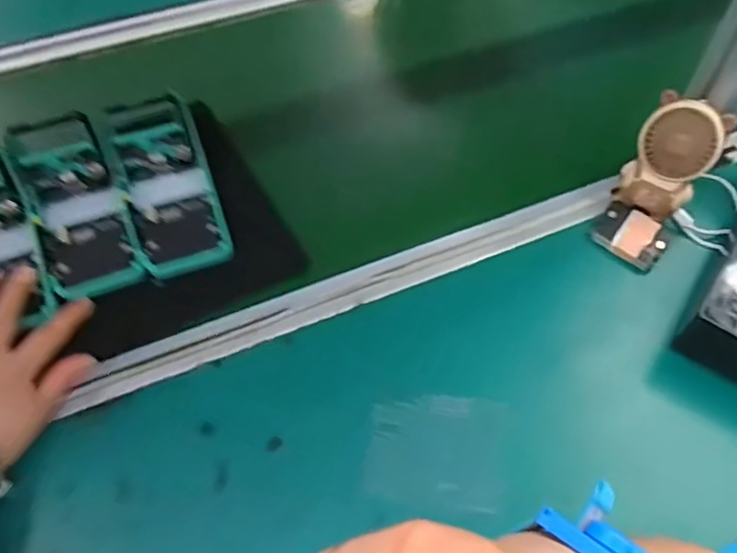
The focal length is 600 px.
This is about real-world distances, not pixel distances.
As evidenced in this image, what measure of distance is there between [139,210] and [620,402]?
478 mm

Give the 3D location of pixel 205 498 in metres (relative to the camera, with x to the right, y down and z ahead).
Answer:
(-0.122, 0.168, 0.452)

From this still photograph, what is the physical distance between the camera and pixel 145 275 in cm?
54.4

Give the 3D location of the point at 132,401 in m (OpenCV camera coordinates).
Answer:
(-0.179, 0.097, 0.468)

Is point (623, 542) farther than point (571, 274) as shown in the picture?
No

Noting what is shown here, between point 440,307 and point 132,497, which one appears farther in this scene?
point 440,307

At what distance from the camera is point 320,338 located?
20.40 inches

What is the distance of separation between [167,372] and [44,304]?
120 mm

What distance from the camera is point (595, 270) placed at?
0.559 metres

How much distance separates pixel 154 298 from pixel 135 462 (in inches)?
6.01

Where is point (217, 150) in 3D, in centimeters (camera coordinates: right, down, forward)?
(-13.9, -11.5, 58.4)

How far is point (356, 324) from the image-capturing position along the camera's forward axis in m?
0.531

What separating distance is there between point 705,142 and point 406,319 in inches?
11.95

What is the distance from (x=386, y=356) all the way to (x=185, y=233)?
210 mm

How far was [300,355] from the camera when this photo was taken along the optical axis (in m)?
0.508

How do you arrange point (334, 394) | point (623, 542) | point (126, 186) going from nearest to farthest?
point (623, 542), point (334, 394), point (126, 186)

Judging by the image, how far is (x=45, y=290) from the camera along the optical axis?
0.517 m

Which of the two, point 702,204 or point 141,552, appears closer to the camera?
point 141,552

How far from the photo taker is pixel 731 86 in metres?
0.508

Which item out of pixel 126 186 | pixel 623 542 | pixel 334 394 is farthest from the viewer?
pixel 126 186

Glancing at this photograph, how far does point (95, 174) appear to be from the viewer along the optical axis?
578mm

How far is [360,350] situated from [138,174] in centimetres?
27.6

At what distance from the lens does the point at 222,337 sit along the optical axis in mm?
506
